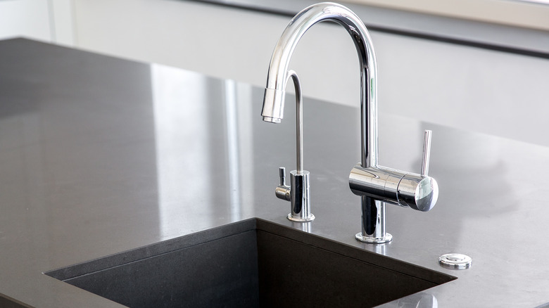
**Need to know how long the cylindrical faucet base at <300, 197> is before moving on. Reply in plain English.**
The maximum extent of the cylindrical faucet base at <300, 197> is roughly 0.08 m.

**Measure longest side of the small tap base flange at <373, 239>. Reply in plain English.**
The longest visible dimension of the small tap base flange at <373, 239> is 0.06 m.

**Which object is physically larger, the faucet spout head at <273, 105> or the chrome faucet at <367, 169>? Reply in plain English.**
Going by longest dimension, the larger of the chrome faucet at <367, 169> and the faucet spout head at <273, 105> is the chrome faucet.

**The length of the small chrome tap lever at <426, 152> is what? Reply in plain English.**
At its longest, the small chrome tap lever at <426, 152> measures roughly 0.07 m.

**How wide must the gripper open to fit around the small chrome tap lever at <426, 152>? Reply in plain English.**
The small chrome tap lever at <426, 152> measures 0.01 m across.

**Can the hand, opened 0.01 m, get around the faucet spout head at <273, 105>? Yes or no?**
no

